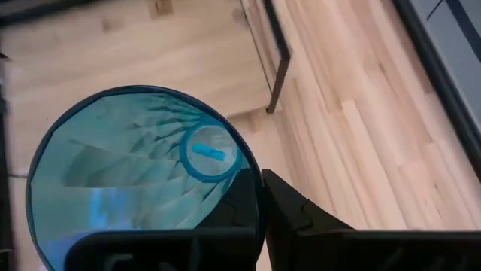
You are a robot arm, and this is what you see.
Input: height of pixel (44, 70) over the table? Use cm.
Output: 4.0
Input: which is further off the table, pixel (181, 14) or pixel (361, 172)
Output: pixel (181, 14)
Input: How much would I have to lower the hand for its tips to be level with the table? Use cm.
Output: 28.5
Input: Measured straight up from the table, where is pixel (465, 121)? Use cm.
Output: 1.5
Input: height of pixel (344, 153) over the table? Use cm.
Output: 0.0
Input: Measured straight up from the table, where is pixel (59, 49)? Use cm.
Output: 4.0
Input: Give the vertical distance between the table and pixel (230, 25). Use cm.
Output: 3.9
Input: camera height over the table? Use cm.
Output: 39.6
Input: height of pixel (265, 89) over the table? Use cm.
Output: 4.3
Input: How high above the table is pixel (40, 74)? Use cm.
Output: 4.0
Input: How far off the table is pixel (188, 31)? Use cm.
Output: 4.0
